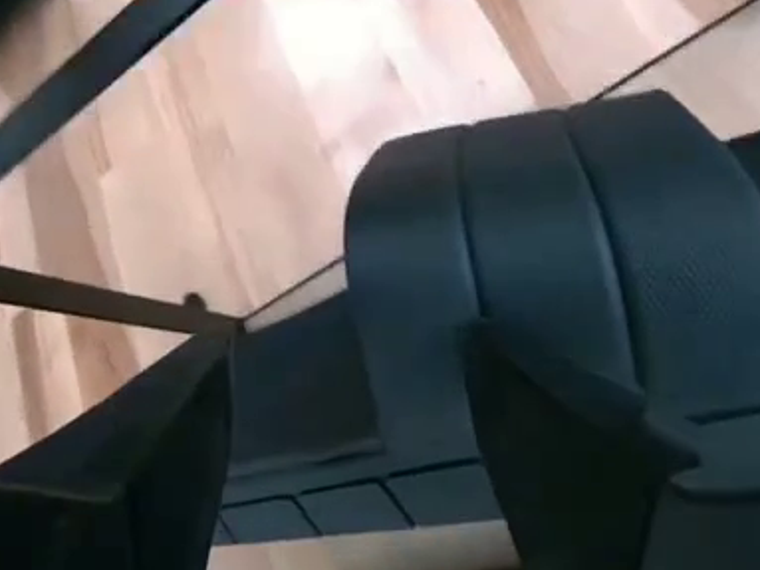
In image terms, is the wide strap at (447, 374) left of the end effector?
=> No
